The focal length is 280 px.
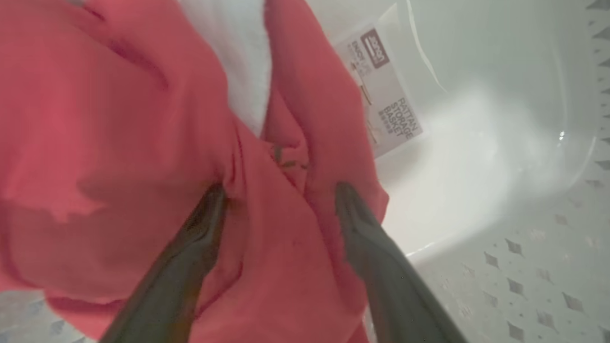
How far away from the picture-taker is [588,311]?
4.40 inches

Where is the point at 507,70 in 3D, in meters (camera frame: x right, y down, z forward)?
(0.094, -0.047, 0.128)

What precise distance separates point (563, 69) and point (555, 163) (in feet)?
0.158

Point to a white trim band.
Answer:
(235, 49)

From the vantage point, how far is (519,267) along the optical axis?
142mm

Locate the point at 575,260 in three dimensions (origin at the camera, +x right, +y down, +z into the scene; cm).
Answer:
(12.1, 4.0, 12.6)

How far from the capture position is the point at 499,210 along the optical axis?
0.159 m

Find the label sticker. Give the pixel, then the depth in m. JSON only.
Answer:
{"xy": [384, 98], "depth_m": 0.141}

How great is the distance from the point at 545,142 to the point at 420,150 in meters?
0.057

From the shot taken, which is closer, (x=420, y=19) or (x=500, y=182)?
(x=420, y=19)

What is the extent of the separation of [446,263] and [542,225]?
0.167 ft

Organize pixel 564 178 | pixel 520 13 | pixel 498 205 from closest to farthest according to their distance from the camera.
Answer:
pixel 520 13
pixel 564 178
pixel 498 205

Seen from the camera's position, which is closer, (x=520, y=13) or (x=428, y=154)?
(x=520, y=13)

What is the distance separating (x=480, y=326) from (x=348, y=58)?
144 millimetres

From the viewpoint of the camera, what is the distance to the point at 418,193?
0.158 metres

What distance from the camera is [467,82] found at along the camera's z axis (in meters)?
0.137

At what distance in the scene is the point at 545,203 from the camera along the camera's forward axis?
14.4 centimetres

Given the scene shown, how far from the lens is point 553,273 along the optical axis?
0.427ft

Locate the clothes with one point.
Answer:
(101,133)

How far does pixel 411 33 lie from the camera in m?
0.131
